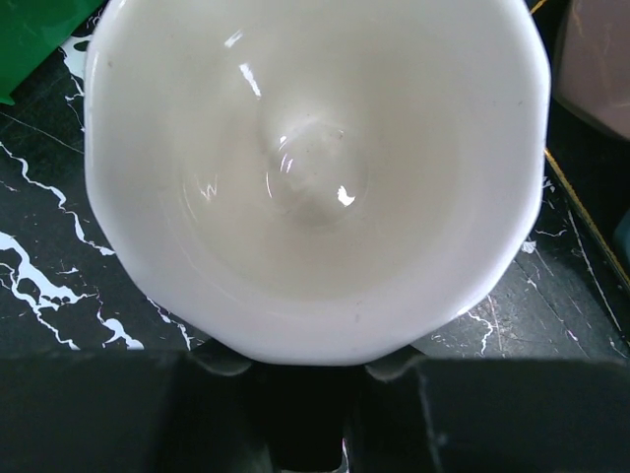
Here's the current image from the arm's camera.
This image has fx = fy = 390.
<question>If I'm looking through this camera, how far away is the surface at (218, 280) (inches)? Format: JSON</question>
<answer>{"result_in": 3.5}</answer>
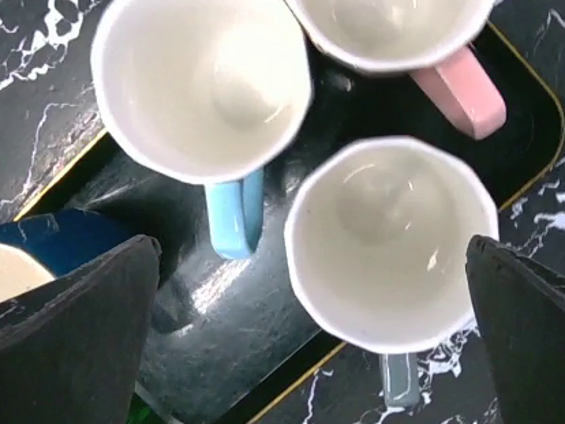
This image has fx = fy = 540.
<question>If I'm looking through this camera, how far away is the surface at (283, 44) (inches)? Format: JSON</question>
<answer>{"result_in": 7.6}</answer>
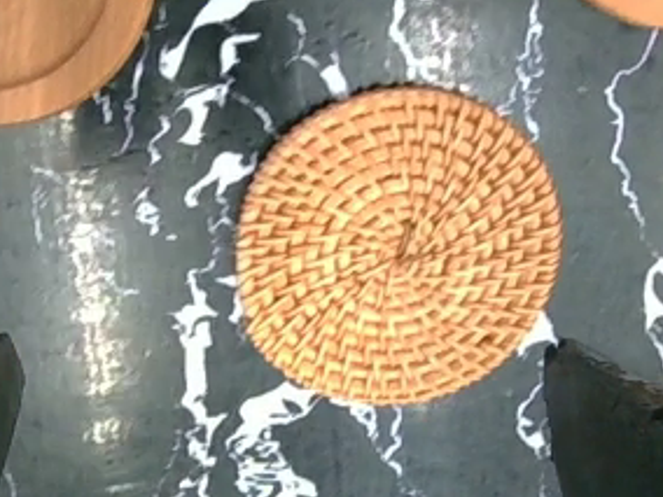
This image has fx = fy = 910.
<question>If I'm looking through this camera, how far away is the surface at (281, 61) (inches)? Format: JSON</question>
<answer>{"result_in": 10.0}</answer>
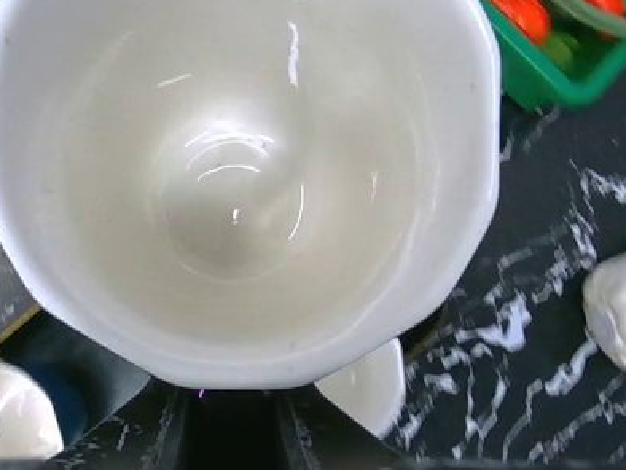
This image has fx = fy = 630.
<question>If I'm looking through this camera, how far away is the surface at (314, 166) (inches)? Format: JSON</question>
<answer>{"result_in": 4.9}</answer>
